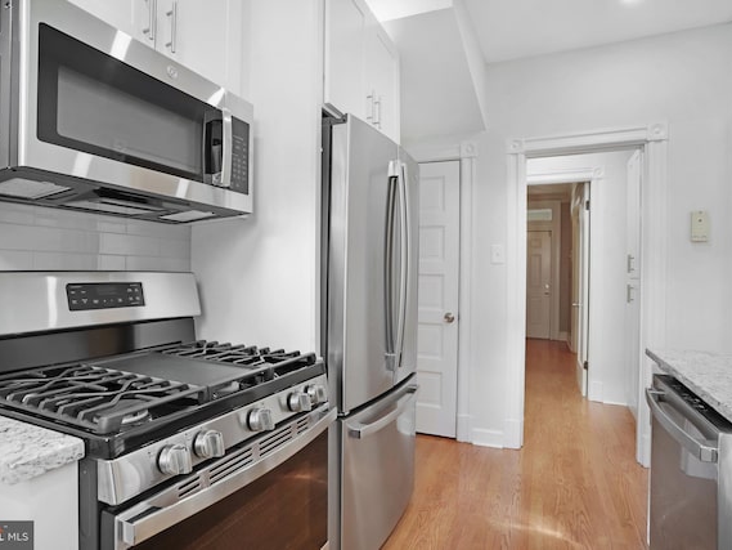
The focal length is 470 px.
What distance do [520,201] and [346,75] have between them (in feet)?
5.89

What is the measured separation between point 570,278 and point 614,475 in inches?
234

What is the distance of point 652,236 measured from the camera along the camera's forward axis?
9.43ft

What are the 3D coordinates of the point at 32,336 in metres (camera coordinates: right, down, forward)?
(-0.87, 0.16, 1.20)

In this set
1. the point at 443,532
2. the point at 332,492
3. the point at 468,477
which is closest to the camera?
the point at 332,492

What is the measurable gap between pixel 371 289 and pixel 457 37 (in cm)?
126

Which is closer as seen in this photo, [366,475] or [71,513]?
[71,513]

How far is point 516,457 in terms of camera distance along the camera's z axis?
2.97 metres

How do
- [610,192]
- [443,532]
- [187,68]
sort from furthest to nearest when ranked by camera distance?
[610,192] → [443,532] → [187,68]

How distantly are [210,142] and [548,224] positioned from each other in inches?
308

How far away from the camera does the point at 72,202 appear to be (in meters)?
1.26

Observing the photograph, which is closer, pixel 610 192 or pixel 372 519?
pixel 372 519

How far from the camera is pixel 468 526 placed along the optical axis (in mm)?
2149

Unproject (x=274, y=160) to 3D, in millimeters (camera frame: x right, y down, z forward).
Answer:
(-317, -396, 1608)

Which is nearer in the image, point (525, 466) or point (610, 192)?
point (525, 466)

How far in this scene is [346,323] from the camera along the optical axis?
5.11 feet

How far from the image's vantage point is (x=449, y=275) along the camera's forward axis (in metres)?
3.30

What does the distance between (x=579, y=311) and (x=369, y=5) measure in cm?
402

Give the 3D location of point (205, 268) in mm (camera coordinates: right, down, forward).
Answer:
(-614, -25, 1766)

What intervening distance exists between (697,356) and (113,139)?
1984 mm

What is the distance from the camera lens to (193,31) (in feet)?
4.63

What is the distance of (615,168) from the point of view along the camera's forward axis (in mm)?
4169

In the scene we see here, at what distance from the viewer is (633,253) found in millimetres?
3860
